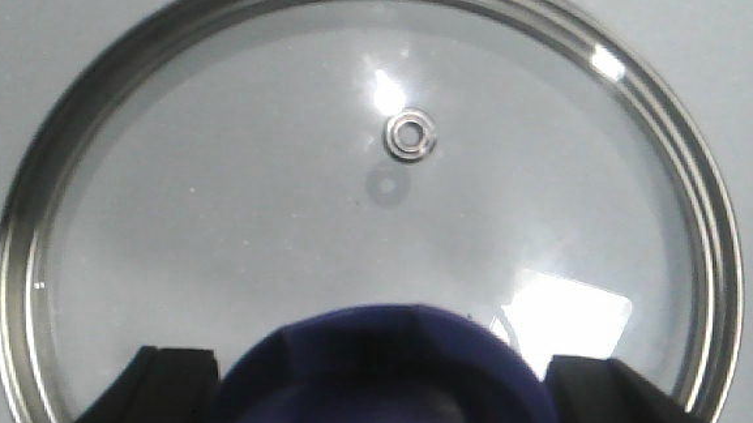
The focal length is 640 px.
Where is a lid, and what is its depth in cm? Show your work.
Position in the image: (279, 186)
Edge pixels: (4, 216), (720, 184)
Size in the image = √((720 - 4)² + (216 - 184)²) = 717 px
Real size ≈ 16.3 cm
Distance from the camera = focal length · real size / size in the image = 640 · 16.3 / 717 = 14.5 cm
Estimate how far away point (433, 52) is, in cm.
14.4
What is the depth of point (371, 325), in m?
0.10
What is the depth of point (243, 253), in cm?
15.5
